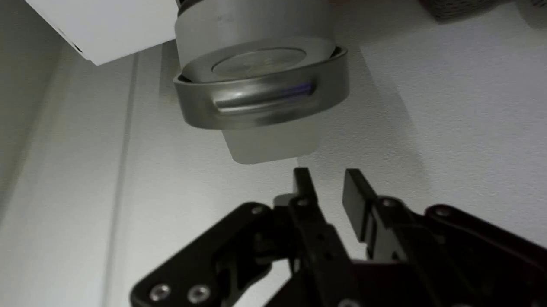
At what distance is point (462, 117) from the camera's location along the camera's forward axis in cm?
59.8

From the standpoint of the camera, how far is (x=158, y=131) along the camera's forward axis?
0.794m

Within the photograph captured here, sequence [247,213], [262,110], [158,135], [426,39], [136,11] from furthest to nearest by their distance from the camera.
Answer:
[158,135] → [426,39] → [136,11] → [262,110] → [247,213]

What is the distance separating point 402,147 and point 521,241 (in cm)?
52.6

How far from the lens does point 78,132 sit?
888mm

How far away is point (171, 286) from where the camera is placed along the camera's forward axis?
0.083 m

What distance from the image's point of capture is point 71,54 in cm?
111.4

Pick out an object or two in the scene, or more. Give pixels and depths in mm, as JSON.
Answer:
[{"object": "lid", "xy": [258, 64], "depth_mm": 192}]

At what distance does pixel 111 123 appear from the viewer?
2.837ft

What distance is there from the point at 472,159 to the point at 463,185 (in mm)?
55

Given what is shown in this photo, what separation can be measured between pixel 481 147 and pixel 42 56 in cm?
128.5

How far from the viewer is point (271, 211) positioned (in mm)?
123

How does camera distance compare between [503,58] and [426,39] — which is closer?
[503,58]

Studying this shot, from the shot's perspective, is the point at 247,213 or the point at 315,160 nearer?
the point at 247,213

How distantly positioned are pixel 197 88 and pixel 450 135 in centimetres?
55.6

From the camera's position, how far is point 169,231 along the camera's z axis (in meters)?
0.641

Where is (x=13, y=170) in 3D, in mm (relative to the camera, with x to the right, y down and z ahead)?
(-717, 48, 880)

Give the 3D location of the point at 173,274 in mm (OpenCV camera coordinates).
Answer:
(-27, 33, 87)
